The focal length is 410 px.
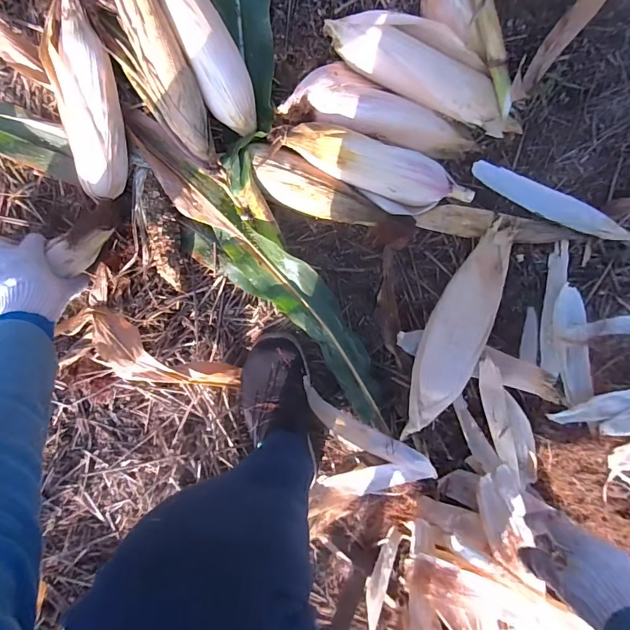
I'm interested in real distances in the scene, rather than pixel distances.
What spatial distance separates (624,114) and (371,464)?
1.893 ft

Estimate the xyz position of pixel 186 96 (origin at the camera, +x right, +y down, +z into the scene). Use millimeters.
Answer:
(-150, -254, 432)

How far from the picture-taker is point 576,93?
0.527 metres

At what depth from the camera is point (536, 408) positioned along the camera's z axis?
641mm

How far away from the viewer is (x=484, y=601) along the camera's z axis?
0.709 metres

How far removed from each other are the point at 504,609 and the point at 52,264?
0.824m

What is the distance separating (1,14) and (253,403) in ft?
1.947

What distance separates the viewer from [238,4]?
45.5 cm

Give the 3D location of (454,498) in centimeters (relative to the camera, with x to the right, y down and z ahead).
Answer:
(20.5, 27.4, 67.7)

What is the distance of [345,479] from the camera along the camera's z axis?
0.654 meters

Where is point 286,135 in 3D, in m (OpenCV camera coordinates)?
(-0.037, -0.220, 0.474)

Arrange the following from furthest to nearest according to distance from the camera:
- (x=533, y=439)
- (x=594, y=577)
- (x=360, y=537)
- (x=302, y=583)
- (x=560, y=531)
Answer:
(x=360, y=537), (x=533, y=439), (x=560, y=531), (x=594, y=577), (x=302, y=583)

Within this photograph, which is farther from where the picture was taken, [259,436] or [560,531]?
[259,436]

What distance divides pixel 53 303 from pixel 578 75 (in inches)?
27.44

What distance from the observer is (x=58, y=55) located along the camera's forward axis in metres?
0.402

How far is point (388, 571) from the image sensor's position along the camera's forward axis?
67.4cm

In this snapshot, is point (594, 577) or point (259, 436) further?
point (259, 436)

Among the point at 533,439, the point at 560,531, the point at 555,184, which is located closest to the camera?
the point at 560,531

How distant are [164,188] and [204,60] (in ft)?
0.537

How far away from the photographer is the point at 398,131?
0.480 metres

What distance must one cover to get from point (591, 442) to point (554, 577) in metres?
0.233

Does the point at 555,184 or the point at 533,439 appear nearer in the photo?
the point at 555,184

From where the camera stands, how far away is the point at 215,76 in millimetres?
435
